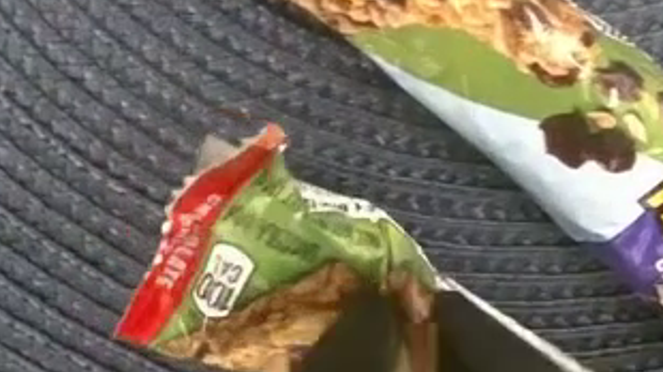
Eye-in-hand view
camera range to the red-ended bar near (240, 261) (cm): 10.9
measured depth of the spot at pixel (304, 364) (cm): 7.8
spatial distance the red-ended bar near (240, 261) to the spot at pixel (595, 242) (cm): 5.7
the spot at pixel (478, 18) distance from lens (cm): 10.3
